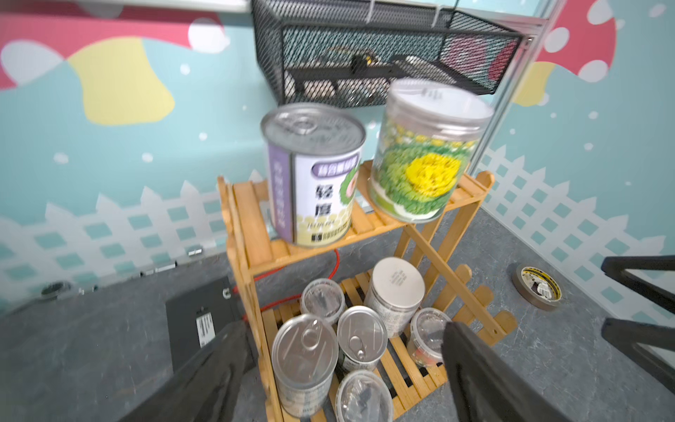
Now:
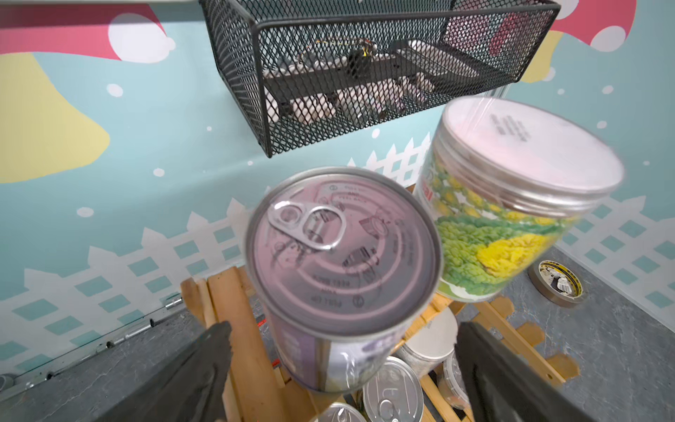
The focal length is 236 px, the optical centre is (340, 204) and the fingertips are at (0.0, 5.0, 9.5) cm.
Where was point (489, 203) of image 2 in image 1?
[407, 131]
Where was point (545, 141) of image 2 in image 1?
[449, 101]
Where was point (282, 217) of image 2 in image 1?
[282, 120]
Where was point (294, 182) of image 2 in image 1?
[290, 106]
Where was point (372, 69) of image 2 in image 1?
[369, 70]
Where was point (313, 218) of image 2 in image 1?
[298, 122]
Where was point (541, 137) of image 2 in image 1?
[450, 100]
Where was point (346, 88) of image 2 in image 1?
[347, 79]
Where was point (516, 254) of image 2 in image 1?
[428, 171]
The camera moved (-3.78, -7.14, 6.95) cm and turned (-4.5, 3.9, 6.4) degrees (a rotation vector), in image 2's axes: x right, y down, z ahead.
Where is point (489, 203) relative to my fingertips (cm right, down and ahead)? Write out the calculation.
Match in image 1: (407, 131)
Lens distortion: small
Without the rotation = (407, 131) rotated by (4.5, -3.9, -6.4) degrees = (382, 105)
Disparity in x = 382 − 489 = -107 px
Pixels from centre = 382 − 340 = 42 px
Depth = (focal length × move right − pixels from centre × move ahead) / disparity = (236 × (-3.78) − 42 × 6.95) / (-107) = (-892.08 − 291.9) / (-107) = -1183.98 / (-107) = 11.1 cm
Right of the camera = (x − centre x) × depth / focal length = (489 − 340) × 11.1 / 236 = 7.0 cm
Down from the camera = (y − centre y) × depth / focal length = (203 − 204) × 11.1 / 236 = 0.0 cm
Offset = (right, down, depth) − fingertips = (7.0, 0.0, 11.1) − (0.0, 5.0, 9.5) = (7.0, -5.0, 1.6) cm
Is that point where the fingertips would close? no
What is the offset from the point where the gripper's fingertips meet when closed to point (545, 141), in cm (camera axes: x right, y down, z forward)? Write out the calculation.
Match in image 1: (449, 101)
Lens distortion: small
Without the rotation = (449, 101) rotated by (4.5, -3.9, -6.4) degrees = (421, 70)
Disparity in x = 421 − 545 = -124 px
Pixels from centre = 421 − 340 = 81 px
Depth = (focal length × move right − pixels from centre × move ahead) / disparity = (236 × (-3.78) − 81 × 6.95) / (-124) = (-892.08 − 562.95) / (-124) = -1455.03 / (-124) = 11.7 cm
Right of the camera ≈ 10.2 cm
Down from the camera ≈ -3.0 cm
Offset = (right, down, depth) − fingertips = (10.2, -3.0, 11.7) − (0.0, 5.0, 9.5) = (10.2, -8.0, 2.2) cm
Is that point where the fingertips would close? no
